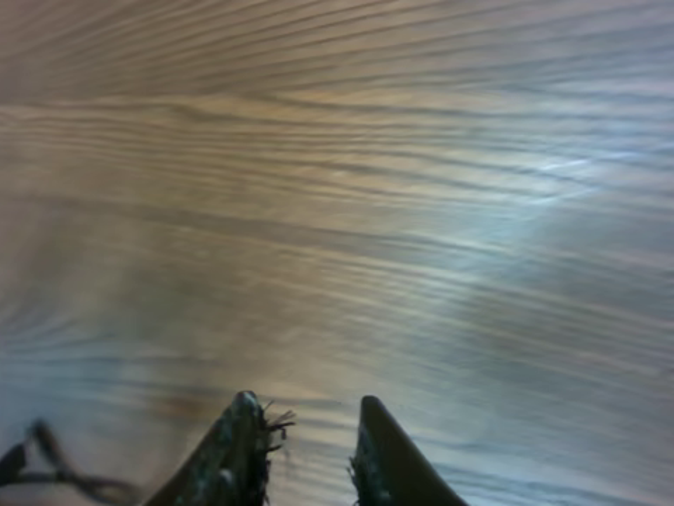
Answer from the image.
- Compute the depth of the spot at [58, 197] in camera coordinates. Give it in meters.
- 0.340 meters
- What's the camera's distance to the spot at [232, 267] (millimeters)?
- 271 millimeters
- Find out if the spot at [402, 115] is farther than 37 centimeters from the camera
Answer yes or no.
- no
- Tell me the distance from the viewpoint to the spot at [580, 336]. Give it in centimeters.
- 19.5 centimeters
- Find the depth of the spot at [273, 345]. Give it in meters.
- 0.261 meters
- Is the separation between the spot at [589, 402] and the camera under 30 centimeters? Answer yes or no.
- yes
